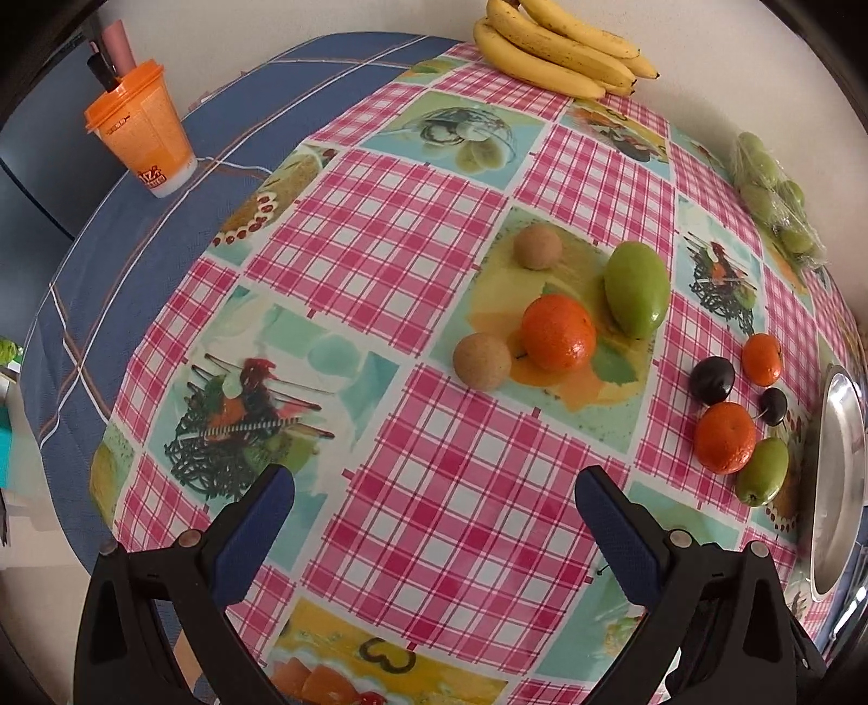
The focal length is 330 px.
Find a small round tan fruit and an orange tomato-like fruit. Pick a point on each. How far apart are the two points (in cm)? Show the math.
Small round tan fruit: pixel (480, 356), depth ≈ 13.8 cm
Orange tomato-like fruit: pixel (559, 334), depth ≈ 13.5 cm
Gap in the image plane ≈ 3.5 cm
Depth gap = 13.8 − 13.5 = 0.3 cm
Total distance = √(gap in the image plane² + depth gap²) = √(3.5² + 0.3²) = 3.5 cm
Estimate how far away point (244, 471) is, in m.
0.14
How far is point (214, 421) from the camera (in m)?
0.15
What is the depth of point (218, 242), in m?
0.18
